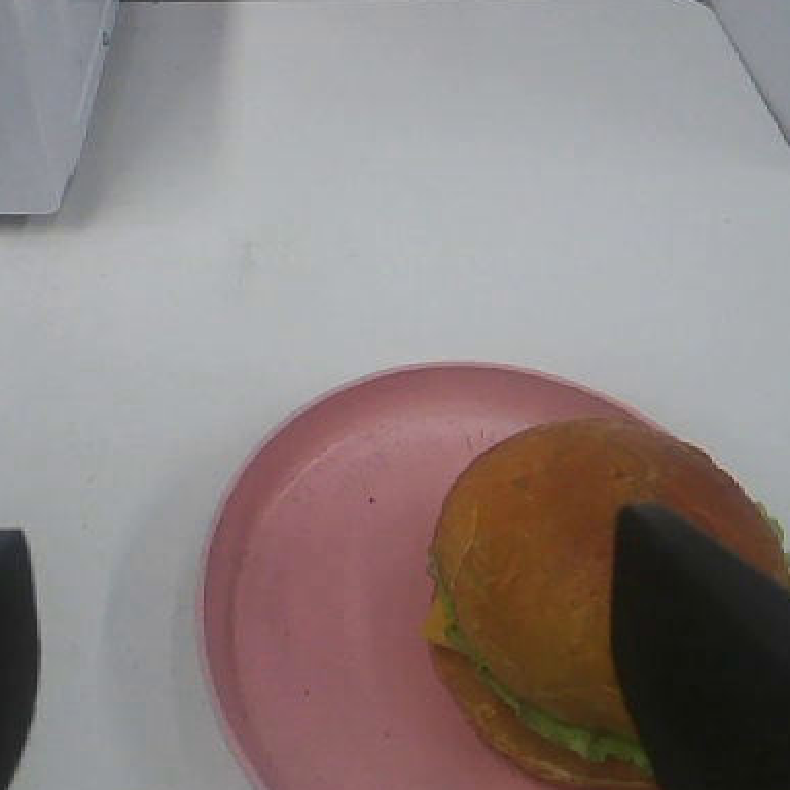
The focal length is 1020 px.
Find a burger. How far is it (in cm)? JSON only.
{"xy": [537, 560], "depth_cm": 29.6}
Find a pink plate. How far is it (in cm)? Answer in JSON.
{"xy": [311, 624], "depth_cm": 38.2}
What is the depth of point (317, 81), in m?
0.643
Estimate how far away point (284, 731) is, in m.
0.353
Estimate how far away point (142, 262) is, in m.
0.526
